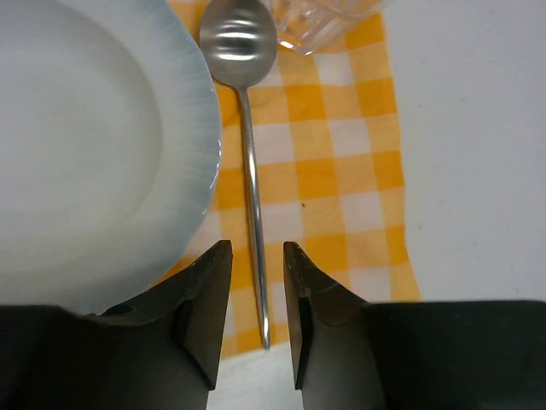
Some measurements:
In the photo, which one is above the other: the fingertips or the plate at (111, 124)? the plate at (111, 124)
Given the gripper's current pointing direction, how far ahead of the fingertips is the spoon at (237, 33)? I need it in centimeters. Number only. 11.5
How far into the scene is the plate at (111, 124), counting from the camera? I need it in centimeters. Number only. 17.5
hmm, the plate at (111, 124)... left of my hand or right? left
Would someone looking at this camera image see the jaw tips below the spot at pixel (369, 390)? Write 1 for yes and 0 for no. 0
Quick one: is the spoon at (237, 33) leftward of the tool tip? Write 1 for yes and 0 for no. 1
